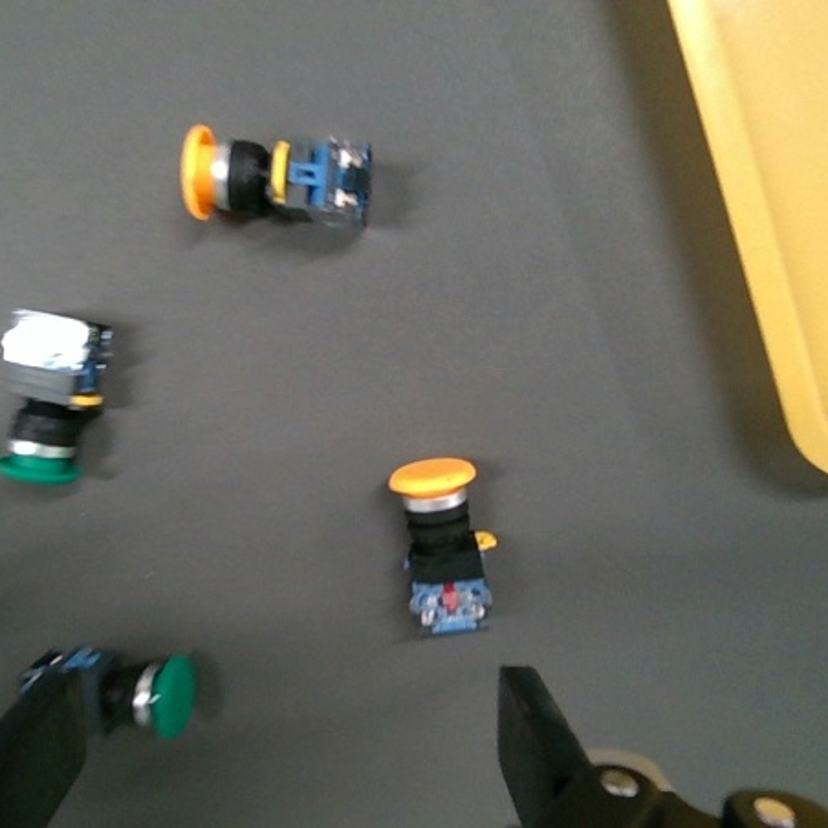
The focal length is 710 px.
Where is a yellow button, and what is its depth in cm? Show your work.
Pixel: (435, 477)
Endpoints: (391, 478), (475, 478)
Apparent size = 475 - 391 = 84 px
Actual size ≈ 3.7 cm
Depth = focal length × actual size / apparent size = 710 × 3.7 / 84 = 31.3 cm
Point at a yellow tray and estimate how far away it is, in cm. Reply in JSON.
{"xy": [797, 77], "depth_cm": 29.6}
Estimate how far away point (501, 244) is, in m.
0.32
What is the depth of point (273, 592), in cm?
35.8
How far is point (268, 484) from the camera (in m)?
0.35
